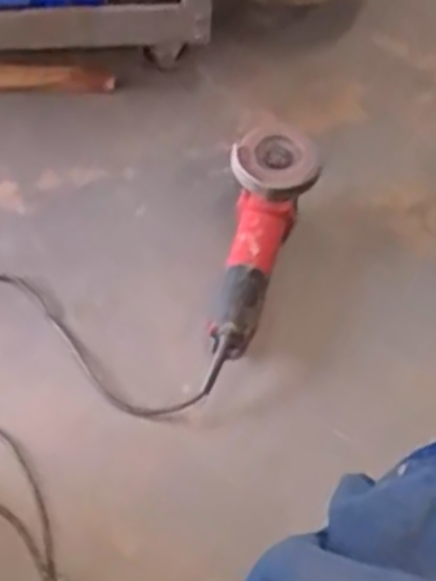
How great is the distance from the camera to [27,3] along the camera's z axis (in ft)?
3.946

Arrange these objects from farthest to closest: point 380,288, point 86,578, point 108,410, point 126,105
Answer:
point 126,105, point 380,288, point 108,410, point 86,578

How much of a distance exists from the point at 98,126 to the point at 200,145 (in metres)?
0.147

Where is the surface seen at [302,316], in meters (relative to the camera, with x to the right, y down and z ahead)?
(0.110, 0.035, 1.165)

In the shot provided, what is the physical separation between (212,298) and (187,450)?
0.624ft

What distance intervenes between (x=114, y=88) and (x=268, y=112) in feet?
0.754

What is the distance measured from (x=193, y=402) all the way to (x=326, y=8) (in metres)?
0.609

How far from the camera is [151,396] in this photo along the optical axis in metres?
1.042

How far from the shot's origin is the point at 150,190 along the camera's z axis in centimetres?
121.8

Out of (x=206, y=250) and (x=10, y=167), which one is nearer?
(x=206, y=250)

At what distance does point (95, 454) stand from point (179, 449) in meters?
0.095

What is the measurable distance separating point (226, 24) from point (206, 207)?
333 millimetres

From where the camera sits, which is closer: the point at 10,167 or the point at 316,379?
the point at 316,379

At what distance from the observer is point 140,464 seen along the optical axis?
1.000 meters

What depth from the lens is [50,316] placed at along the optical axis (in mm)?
1111

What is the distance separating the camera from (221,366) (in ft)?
3.486

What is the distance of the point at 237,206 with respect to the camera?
114.0 cm

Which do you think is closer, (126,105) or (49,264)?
(49,264)

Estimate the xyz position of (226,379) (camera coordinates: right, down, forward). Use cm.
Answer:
(1.0, 10.5, 106.2)

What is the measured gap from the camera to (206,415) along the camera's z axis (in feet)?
3.387

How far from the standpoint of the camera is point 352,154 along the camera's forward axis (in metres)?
1.248

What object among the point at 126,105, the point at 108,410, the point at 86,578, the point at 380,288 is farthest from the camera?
the point at 126,105

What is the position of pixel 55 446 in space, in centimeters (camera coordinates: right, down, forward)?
(-18.4, 17.7, 101.4)
